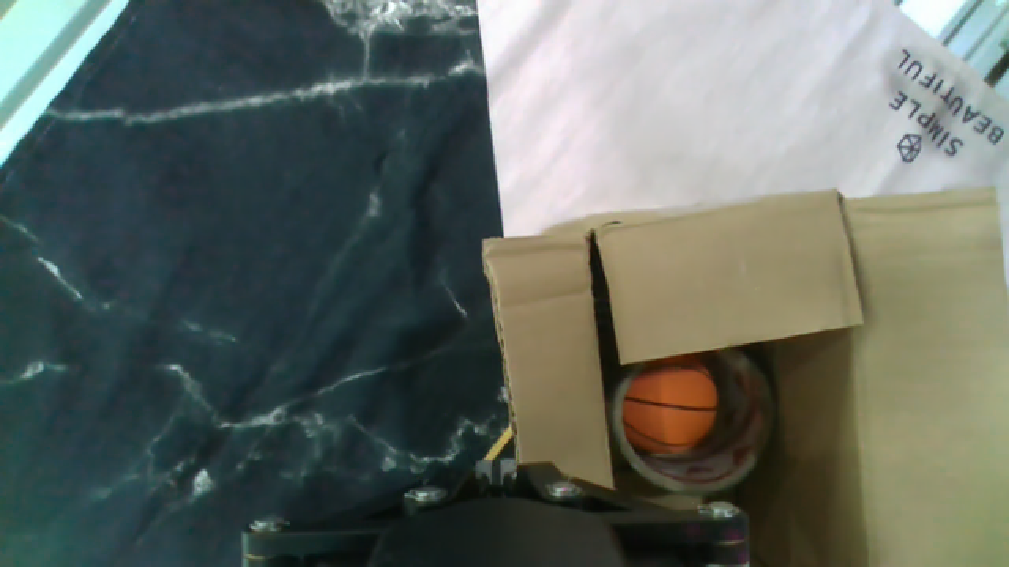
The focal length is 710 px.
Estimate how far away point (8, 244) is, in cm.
41.2
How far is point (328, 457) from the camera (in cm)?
42.9
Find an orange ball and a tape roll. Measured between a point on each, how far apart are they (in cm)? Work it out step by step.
Orange ball: at (670, 402), depth: about 38.0 cm
Tape roll: at (702, 471), depth: about 39.0 cm
Difference across the image: about 4.4 cm
Depth difference = 39.0 - 38.0 = 1.0 cm
Distance = sqrt(difference across the image^2 + depth difference^2) = sqrt(4.4^2 + 1.0^2) = 4.5 cm
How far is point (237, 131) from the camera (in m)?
0.419
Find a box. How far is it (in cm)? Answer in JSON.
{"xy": [856, 282], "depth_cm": 30.0}
